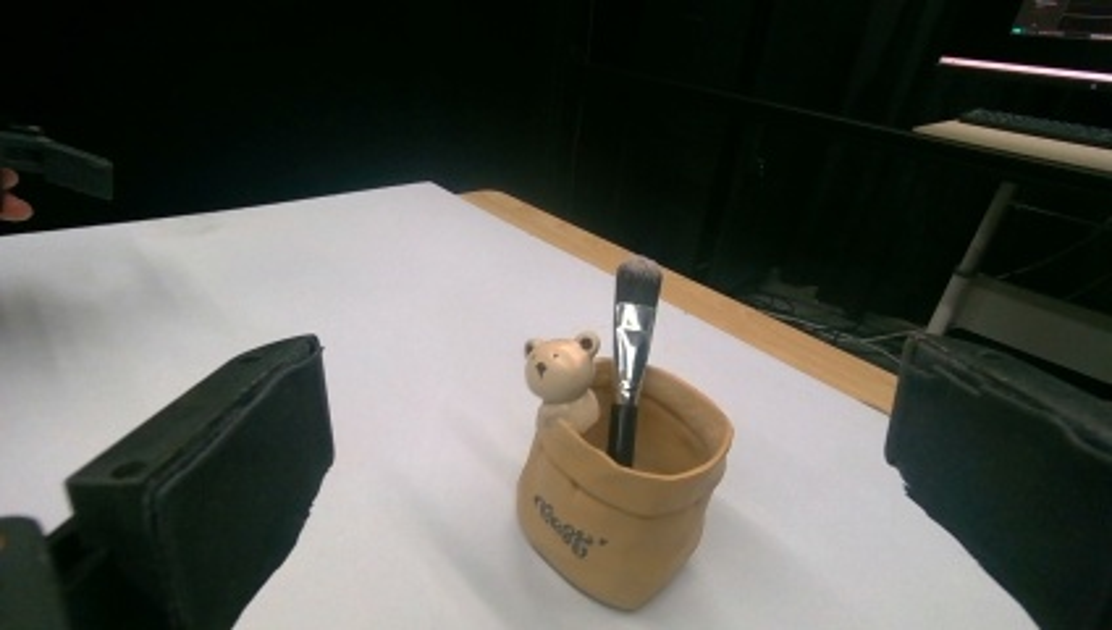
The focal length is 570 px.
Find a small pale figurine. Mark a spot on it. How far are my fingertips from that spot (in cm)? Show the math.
Where the fingertips would meet: pixel (600, 348), depth ≈ 11.2 cm
Small pale figurine: pixel (557, 358), depth ≈ 21.6 cm
Ahead = object depth - fingertip depth = 21.6 - 11.2 = 10.4 cm
Right of the fingertips ≈ -0.8 cm
Down from the fingertips ≈ 1.0 cm
Distance = sqrt(ahead^2 + right^2 + down^2) = sqrt(10.4^2 + (-0.8)^2 + 1.0^2) = 10.5 cm
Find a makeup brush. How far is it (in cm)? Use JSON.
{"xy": [638, 271], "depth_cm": 25.8}
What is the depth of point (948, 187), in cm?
168.6
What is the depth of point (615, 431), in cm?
24.7
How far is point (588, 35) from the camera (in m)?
1.446
